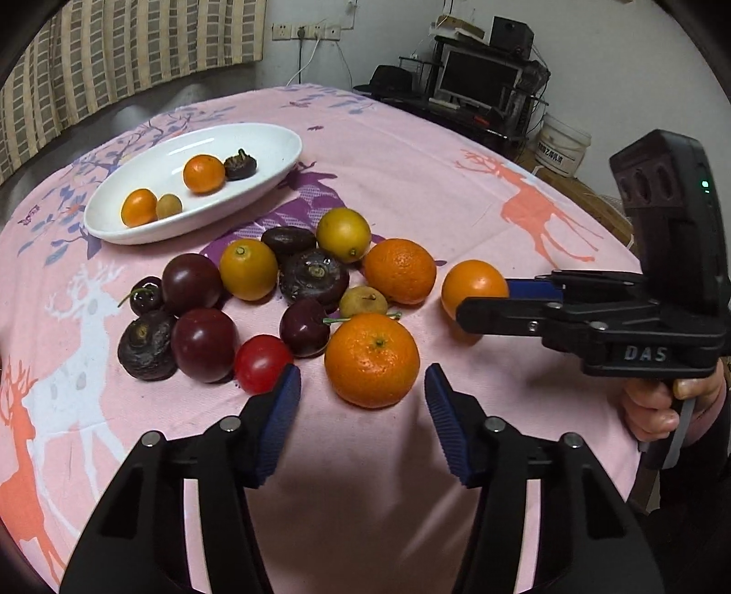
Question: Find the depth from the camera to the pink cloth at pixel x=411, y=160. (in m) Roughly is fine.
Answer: approximately 0.32m

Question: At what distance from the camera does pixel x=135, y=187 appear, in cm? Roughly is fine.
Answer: approximately 24cm

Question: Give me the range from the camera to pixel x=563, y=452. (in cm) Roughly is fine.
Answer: approximately 6cm

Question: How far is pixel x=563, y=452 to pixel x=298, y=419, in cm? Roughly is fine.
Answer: approximately 11cm

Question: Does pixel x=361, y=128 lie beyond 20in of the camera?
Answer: no

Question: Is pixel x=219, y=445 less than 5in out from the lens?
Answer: yes

